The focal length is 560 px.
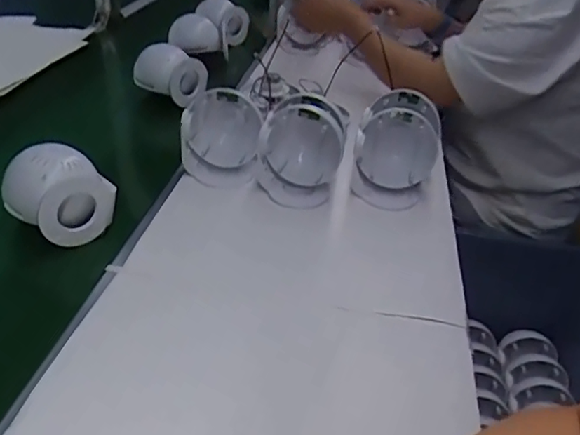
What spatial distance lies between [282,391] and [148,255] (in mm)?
227

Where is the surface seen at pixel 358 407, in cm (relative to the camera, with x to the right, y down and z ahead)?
(7.8, 21.7, 63.8)

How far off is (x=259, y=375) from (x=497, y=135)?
565 millimetres

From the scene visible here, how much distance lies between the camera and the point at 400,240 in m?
0.720

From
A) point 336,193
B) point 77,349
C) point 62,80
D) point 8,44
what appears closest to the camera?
point 77,349

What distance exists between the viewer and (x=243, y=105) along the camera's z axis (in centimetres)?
76.7

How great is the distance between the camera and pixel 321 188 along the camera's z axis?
757 millimetres

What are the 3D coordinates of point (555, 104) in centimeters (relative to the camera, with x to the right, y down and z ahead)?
(41.1, -17.6, 86.6)

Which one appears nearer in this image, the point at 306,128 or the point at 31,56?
the point at 306,128

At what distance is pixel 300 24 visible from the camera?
1156mm

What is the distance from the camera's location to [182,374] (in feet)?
2.259

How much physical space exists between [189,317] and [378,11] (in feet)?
2.787

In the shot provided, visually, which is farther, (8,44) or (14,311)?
(8,44)

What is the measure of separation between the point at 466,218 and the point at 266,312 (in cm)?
56.8

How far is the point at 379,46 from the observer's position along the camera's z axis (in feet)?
2.772

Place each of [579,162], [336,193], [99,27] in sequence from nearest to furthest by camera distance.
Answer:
[336,193], [579,162], [99,27]

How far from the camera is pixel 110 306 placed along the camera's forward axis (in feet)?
2.183

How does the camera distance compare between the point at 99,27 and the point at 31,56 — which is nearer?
the point at 99,27

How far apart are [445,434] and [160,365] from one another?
0.340 m

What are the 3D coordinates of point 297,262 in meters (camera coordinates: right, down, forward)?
(0.010, 0.057, 0.720)

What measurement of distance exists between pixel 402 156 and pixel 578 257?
428mm

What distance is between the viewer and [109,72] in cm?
146.8

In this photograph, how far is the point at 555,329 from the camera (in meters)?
1.009
